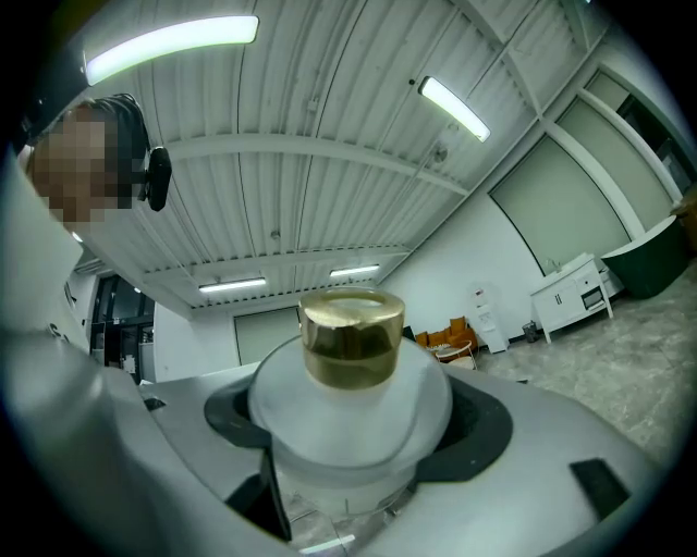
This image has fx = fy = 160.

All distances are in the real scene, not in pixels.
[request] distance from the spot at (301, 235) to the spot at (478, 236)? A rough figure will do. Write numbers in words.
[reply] three hundred twenty-two centimetres
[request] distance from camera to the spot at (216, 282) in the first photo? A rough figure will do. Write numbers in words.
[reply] two hundred eighty-one centimetres
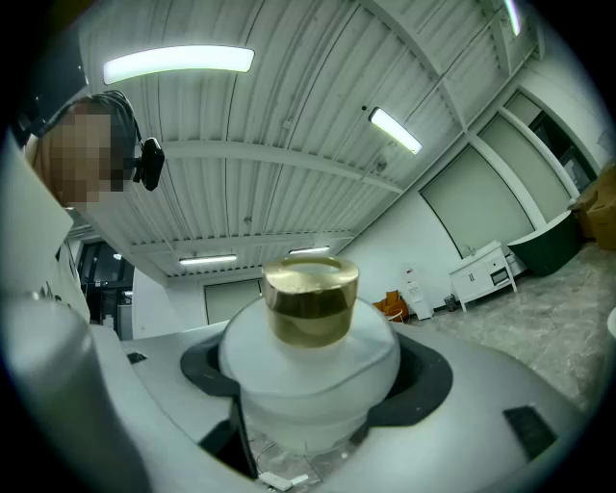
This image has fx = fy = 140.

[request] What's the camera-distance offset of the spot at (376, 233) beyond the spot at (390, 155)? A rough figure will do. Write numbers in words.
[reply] one hundred seventy-nine centimetres
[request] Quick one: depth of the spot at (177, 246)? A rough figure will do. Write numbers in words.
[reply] two hundred thirty centimetres
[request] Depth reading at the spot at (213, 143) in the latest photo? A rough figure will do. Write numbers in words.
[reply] one hundred nineteen centimetres
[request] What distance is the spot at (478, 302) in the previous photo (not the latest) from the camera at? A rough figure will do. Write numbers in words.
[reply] two hundred fifty centimetres
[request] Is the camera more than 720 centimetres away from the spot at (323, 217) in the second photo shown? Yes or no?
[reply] no
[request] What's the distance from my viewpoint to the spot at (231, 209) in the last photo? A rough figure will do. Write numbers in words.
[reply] two hundred twenty-four centimetres
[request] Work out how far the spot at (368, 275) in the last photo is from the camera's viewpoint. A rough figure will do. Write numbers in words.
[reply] four hundred twenty-four centimetres
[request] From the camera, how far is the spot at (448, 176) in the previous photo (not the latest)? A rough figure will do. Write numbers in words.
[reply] two hundred nineteen centimetres
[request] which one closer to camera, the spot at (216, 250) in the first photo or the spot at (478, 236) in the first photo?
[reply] the spot at (216, 250) in the first photo
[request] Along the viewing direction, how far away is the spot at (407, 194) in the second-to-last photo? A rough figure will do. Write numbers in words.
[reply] two hundred thirty-eight centimetres
